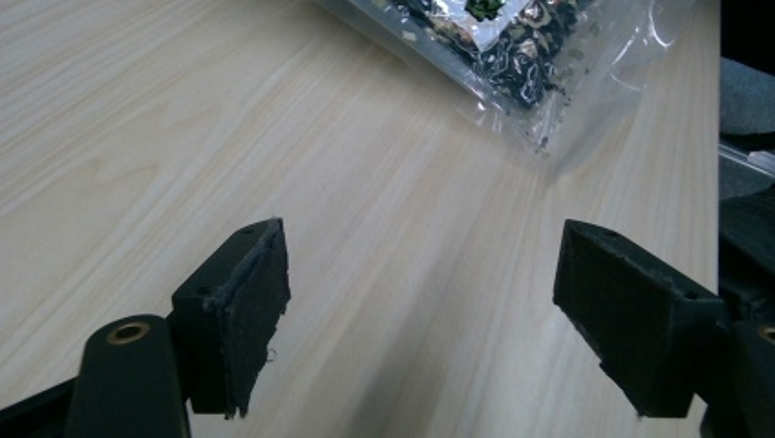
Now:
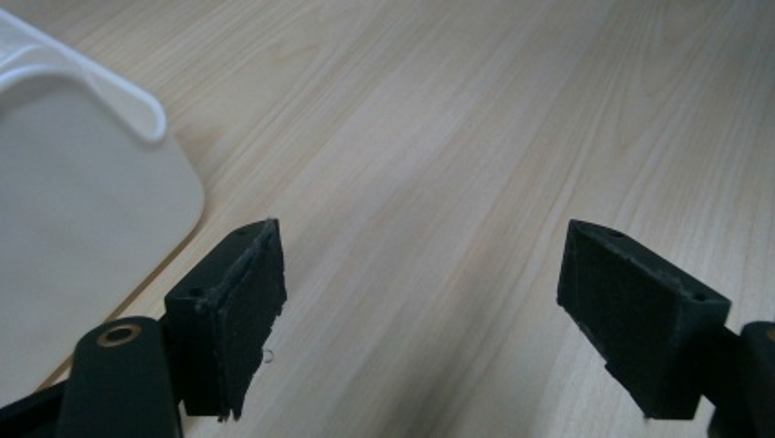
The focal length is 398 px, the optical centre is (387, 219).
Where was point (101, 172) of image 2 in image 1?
out of view
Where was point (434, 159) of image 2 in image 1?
[302, 354]
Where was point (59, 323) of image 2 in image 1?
out of view
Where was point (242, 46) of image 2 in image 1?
[38, 161]
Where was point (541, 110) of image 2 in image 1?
[441, 270]
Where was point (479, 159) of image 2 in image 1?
[363, 351]
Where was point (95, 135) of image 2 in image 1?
out of view
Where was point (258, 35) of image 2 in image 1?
[68, 144]
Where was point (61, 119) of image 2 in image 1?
out of view
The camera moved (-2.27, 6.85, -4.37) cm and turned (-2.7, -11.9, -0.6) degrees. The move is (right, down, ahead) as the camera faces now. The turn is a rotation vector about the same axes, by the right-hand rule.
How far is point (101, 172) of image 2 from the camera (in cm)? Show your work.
Same point in image 1: out of view, so can't triangulate
Depth by eye ≈ 11.9 cm
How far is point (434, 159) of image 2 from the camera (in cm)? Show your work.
Same point in image 1: (302, 354)
Lens distortion: small
With the camera's turn undone = (302, 354) rotated by (2.7, 11.9, 0.6) degrees = (385, 330)
Parallax in y = 330 - 159 = 171 px
Pixels from centre = 330 - 219 = 111 px
Depth = (focal length × move down - pixels from centre × move ahead) / parallax = (398 × 6.85 - 111 × (-4.37)) / 171 = (2726.3 - (-485.07)) / 171 = 3211.37 / 171 = 18.8 cm
